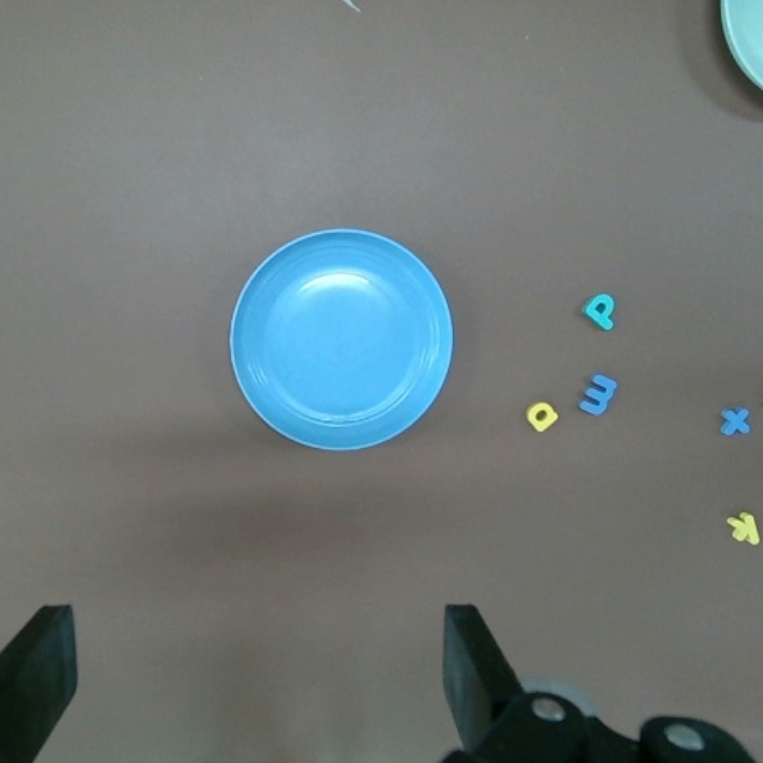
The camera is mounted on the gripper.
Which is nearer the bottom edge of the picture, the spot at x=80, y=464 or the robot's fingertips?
the robot's fingertips
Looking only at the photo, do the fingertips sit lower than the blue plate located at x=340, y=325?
yes
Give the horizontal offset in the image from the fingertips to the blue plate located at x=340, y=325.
right: 0.045m
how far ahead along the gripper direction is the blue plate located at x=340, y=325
0.415m
